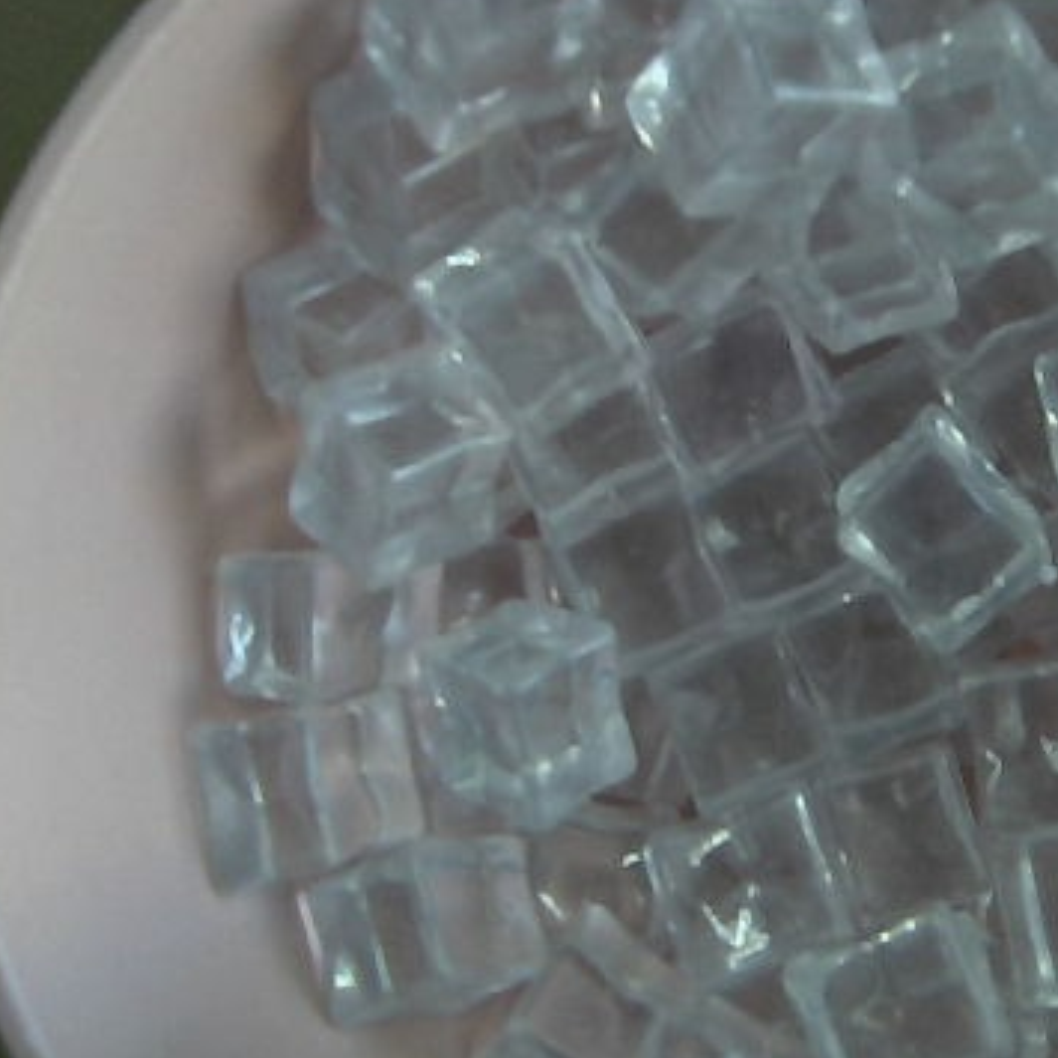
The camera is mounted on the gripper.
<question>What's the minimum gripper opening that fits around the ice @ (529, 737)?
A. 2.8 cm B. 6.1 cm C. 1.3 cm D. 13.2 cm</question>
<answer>A</answer>
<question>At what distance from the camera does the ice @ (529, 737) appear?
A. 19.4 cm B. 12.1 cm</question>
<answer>A</answer>
